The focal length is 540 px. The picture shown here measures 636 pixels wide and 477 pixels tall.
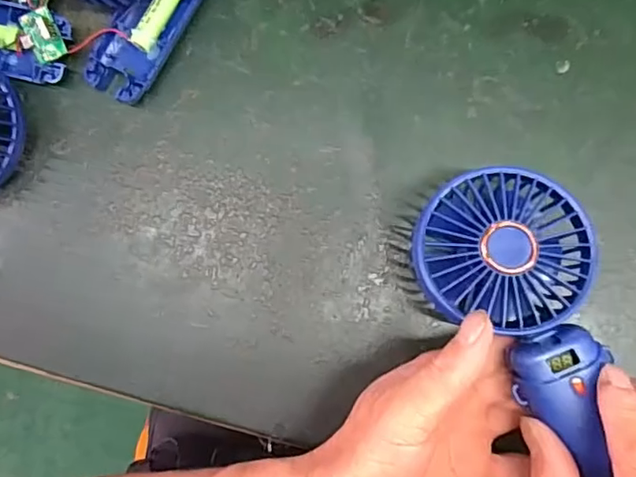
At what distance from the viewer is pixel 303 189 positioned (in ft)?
1.104

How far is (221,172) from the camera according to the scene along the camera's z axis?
1.101ft

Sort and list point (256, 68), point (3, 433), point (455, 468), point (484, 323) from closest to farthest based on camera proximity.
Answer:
point (484, 323)
point (455, 468)
point (256, 68)
point (3, 433)

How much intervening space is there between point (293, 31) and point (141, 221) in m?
0.153

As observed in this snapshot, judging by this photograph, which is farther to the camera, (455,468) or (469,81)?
(469,81)

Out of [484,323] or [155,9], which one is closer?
[484,323]

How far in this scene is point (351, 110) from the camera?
34.0 centimetres

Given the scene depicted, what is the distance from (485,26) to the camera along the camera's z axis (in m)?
0.351

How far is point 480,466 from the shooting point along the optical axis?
0.314 m

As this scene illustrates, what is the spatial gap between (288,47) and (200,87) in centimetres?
6.1

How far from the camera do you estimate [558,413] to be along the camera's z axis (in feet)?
0.965

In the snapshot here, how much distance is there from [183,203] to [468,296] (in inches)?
6.76

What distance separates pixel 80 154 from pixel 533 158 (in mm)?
278

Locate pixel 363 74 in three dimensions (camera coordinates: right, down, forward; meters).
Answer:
(0.025, -0.102, 0.343)

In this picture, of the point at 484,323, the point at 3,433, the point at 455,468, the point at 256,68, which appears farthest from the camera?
the point at 3,433

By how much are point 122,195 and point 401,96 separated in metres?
0.184

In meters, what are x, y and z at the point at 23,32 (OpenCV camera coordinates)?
(-0.185, -0.129, 0.310)

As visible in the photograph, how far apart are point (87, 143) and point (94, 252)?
0.071 m

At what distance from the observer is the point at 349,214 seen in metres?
0.337

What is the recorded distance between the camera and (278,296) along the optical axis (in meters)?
0.334

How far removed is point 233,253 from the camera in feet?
1.089

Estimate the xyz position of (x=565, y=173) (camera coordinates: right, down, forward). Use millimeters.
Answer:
(140, -38, 346)
